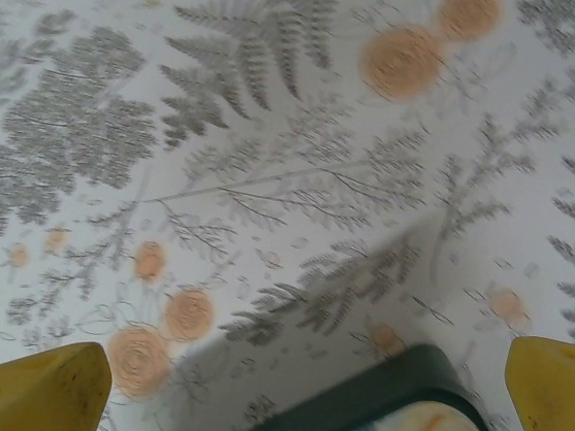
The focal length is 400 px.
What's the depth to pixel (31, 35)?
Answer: That's 27.2 cm.
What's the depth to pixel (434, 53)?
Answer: That's 20.0 cm.
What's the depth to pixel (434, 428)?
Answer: That's 11.7 cm.
